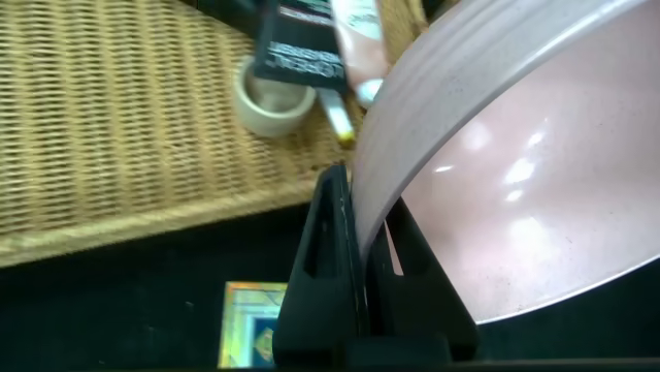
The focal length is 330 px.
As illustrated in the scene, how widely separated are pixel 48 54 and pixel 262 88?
0.524 feet

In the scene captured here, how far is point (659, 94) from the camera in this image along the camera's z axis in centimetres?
11.9

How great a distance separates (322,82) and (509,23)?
7.45 inches

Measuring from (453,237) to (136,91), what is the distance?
0.243 metres

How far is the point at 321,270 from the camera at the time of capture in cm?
8.1

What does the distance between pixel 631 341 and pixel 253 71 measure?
0.428 metres

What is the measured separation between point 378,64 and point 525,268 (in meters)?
0.185

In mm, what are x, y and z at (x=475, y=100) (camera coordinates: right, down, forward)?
(28, -15, 61)

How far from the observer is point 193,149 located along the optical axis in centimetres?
25.3

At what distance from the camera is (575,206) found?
14.8cm

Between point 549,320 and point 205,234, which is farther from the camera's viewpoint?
point 549,320

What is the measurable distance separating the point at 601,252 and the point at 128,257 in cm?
27.7

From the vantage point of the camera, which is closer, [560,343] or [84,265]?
[84,265]

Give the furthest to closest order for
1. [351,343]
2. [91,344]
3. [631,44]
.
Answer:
[91,344], [631,44], [351,343]

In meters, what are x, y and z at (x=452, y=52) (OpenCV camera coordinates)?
(0.028, -0.028, 0.071)

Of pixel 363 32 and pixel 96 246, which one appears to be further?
pixel 363 32

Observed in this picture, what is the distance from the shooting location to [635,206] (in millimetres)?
139

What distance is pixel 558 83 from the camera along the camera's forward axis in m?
0.122

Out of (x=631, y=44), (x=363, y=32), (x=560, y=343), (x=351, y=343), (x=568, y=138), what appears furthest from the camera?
(x=560, y=343)

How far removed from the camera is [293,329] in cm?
6.6

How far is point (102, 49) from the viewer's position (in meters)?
0.251

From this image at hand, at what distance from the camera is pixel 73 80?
0.794 ft

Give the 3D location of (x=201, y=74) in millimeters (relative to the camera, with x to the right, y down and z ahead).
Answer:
(-98, -88, 266)
